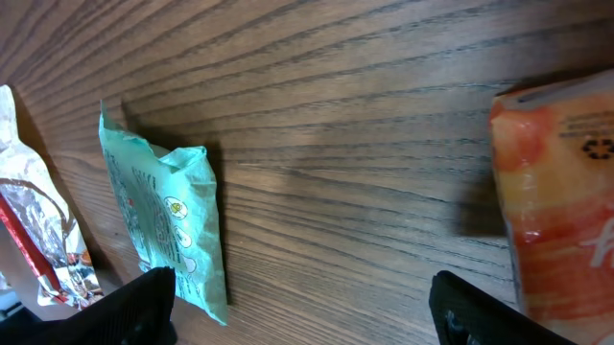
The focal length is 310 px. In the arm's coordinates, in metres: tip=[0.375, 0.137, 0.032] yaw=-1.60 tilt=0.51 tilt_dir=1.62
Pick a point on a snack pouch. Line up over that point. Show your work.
Snack pouch: pixel (163, 180)
Spot straight below the gripper: (353, 218)
Error right in the image ≈ -0.089 m
Error up in the image ≈ 0.002 m
Image right, in the arm's axes = (cos(yaw), sin(yaw)) = (cos(-1.60), sin(-1.60)) = (-0.029, -1.000)
Image up, in the arm's axes = (-sin(yaw), cos(yaw)) = (1.000, -0.029)
Move = error right * image right + error up * image up = -0.089 * (-0.029, -1.000) + 0.002 * (1.000, -0.029) = (0.005, 0.089) m
Goal = tip + move = (0.375, 0.137) + (0.005, 0.089) = (0.380, 0.226) m
Distance to move = sqrt(0.005^2 + 0.089^2) = 0.089 m
Lined up to begin with (within 0.02 m)? 0.089 >= 0.02, so no
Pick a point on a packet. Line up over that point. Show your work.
Packet: pixel (36, 217)
Spot straight below the gripper: (353, 218)
Error right in the image ≈ -0.297 m
Error up in the image ≈ -0.094 m
Image right, in the arm's axes = (cos(yaw), sin(yaw)) = (cos(-1.60), sin(-1.60)) = (-0.029, -1.000)
Image up, in the arm's axes = (-sin(yaw), cos(yaw)) = (1.000, -0.029)
Move = error right * image right + error up * image up = -0.297 * (-0.029, -1.000) + (-0.094) * (1.000, -0.029) = (-0.085, 0.300) m
Goal = tip + move = (0.375, 0.137) + (-0.085, 0.300) = (0.290, 0.437) m
Distance to move = sqrt((-0.085)^2 + 0.300^2) = 0.312 m
Lined up to begin with (within 0.02 m)? 0.312 >= 0.02, so no
